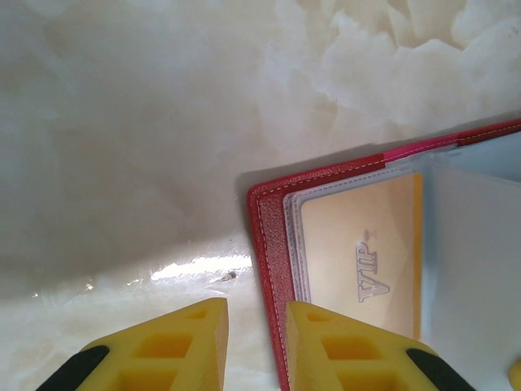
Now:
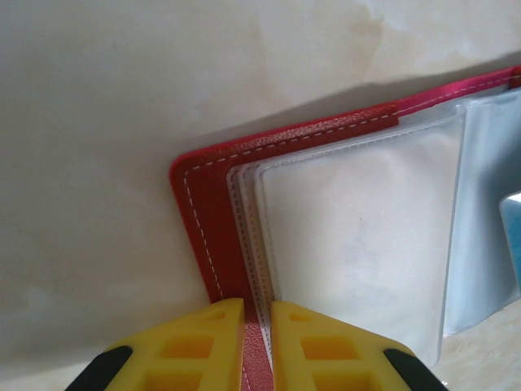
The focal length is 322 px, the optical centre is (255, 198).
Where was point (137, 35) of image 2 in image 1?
[184, 112]
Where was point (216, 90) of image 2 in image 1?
[230, 145]
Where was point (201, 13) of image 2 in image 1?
[223, 100]
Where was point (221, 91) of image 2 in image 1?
[233, 146]
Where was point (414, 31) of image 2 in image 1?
[359, 108]
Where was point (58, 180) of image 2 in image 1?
[127, 200]
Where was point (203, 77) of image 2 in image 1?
[222, 137]
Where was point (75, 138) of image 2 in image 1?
[141, 174]
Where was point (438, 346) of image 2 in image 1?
hidden
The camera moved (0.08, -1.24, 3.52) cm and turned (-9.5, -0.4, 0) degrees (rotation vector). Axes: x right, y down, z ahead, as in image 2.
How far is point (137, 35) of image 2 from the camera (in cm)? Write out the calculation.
In image 1: (184, 112)
Lens distortion: small
Corrected for the turn = (184, 112) rotated by (9.5, 0.4, 0) degrees = (182, 52)
Disparity in x = 182 - 137 = 45 px
Pixels from centre = 182 - 255 = -73 px
Depth = (focal length * move right - pixels from centre * move ahead) / disparity = (322 * 0.08 - (-73) * 3.52) / 45 = (25.76 - (-256.96)) / 45 = 282.72 / 45 = 6.3 cm
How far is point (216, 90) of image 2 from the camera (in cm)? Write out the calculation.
In image 1: (230, 145)
Lens distortion: small
Corrected for the turn = (230, 145) rotated by (9.5, 0.4, 0) degrees = (231, 88)
Disparity in x = 231 - 216 = 15 px
Pixels from centre = 231 - 255 = -24 px
Depth = (focal length * move right - pixels from centre * move ahead) / disparity = (322 * 0.08 - (-24) * 3.52) / 15 = (25.76 - (-84.48)) / 15 = 110.24 / 15 = 7.3 cm
